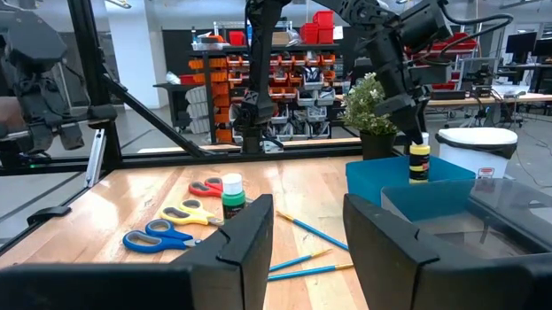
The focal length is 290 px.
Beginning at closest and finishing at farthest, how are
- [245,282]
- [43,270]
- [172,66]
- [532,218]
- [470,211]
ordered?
1. [43,270]
2. [245,282]
3. [532,218]
4. [470,211]
5. [172,66]

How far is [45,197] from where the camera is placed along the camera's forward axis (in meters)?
2.596

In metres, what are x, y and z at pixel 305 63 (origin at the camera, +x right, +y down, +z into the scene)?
(0.230, -0.721, 2.258)

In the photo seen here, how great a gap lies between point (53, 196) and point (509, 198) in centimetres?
326.9

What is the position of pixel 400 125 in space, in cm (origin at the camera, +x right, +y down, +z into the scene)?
(22.1, -5.3, 50.7)

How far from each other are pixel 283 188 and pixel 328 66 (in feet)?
6.271

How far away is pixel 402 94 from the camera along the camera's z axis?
1.592 feet

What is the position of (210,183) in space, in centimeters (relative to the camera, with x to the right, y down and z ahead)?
(-13.9, 6.1, 61.1)

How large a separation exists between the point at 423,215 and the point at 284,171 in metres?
0.327

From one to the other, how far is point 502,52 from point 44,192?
6362mm

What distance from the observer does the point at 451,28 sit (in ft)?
1.455

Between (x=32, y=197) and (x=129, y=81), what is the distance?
2748 mm

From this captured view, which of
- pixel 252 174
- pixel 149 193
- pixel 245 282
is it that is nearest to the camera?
pixel 245 282

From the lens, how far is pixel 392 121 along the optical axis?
50.9cm

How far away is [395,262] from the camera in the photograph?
6.7cm

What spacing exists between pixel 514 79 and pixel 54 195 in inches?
245.65

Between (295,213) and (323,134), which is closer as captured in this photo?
(295,213)

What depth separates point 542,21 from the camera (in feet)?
14.718

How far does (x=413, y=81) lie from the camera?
490 mm

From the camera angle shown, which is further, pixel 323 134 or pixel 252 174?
pixel 323 134

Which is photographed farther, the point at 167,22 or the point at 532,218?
the point at 167,22

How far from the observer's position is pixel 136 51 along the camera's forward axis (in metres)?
4.652

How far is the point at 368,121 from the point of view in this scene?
631 millimetres
